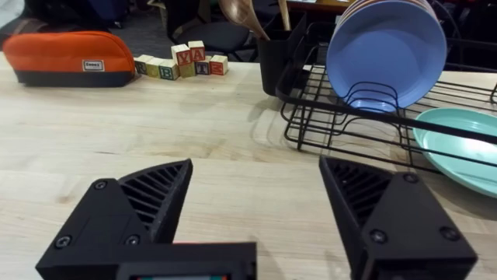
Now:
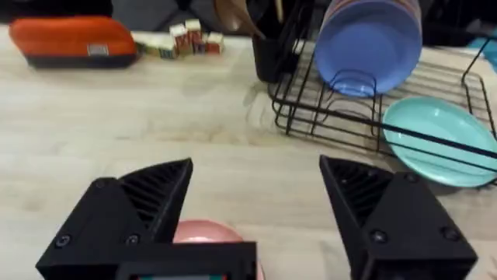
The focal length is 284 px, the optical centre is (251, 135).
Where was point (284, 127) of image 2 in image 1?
[296, 139]
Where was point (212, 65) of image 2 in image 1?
[214, 85]
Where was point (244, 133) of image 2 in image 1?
[248, 148]
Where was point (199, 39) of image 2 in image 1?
[202, 59]
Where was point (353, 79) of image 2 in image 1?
[371, 91]
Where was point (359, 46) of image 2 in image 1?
[375, 56]
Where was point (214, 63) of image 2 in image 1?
[217, 83]
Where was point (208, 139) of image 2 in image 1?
[205, 154]
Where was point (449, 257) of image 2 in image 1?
on the gripper
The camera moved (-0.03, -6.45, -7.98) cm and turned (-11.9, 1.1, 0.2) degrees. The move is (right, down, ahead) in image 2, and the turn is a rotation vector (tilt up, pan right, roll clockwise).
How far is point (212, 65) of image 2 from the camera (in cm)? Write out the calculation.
Match in image 1: (214, 85)
Lens distortion: small
With the camera's turn undone = (214, 85) rotated by (11.9, -1.1, -0.2) degrees = (206, 21)
Disparity in y = 21 − 65 = -44 px
Pixels from centre = 21 − 135 = -114 px
Depth = (focal length × move down − pixels from centre × move ahead) ÷ disparity = (284 × (-6.45) − (-114) × (-7.98)) ÷ (-44) = (-1831.8 − 909.72) ÷ (-44) = -2741.52 ÷ (-44) = 62.3 cm
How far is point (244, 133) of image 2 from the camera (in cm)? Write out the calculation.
Match in image 1: (248, 148)
Lens distortion: small
With the camera's turn undone = (248, 148) rotated by (11.9, -1.1, -0.2) degrees = (242, 89)
Disparity in y = 89 − 133 = -44 px
Pixels from centre = 89 − 135 = -46 px
Depth = (focal length × move down − pixels from centre × move ahead) ÷ disparity = (284 × (-6.45) − (-46) × (-7.98)) ÷ (-44) = (-1831.8 − 367.08) ÷ (-44) = -2198.88 ÷ (-44) = 50.0 cm
